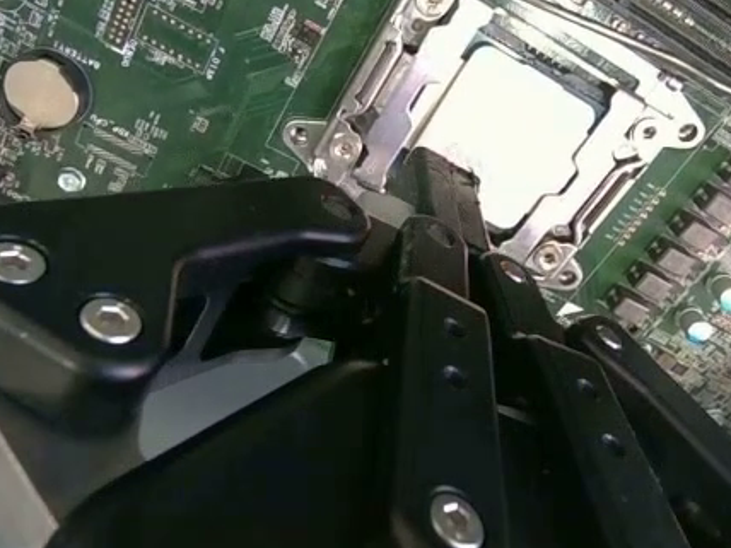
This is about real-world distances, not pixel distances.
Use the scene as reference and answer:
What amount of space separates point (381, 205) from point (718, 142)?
0.384 ft

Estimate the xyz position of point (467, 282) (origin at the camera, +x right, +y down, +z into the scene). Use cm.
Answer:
(1.7, 0.1, 11.3)

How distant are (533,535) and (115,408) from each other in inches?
1.84

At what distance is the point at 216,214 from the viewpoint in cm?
9.5

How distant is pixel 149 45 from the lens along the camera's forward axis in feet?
0.596

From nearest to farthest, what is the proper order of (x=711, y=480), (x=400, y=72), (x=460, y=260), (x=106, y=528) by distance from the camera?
1. (x=106, y=528)
2. (x=711, y=480)
3. (x=460, y=260)
4. (x=400, y=72)

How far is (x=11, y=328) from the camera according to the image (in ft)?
0.218

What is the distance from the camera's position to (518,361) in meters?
0.102

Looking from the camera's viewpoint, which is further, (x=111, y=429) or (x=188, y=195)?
(x=188, y=195)

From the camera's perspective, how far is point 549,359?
3.84 inches

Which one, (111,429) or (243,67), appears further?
(243,67)

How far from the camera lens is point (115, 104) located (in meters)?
0.191

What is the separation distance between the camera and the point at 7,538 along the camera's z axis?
0.227ft

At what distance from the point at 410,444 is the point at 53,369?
0.036m

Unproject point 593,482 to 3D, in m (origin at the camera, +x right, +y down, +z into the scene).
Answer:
(0.026, 0.023, 0.077)

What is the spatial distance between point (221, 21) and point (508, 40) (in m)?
0.077

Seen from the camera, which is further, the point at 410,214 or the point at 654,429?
the point at 410,214

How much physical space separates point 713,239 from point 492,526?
0.545 ft

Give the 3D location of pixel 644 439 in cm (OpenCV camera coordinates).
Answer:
(4.2, 2.5, 10.3)

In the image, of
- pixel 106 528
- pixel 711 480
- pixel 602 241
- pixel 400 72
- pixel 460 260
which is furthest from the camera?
pixel 602 241

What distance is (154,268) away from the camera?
81mm

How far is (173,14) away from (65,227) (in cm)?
11.7

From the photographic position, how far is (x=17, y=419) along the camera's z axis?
0.228 feet
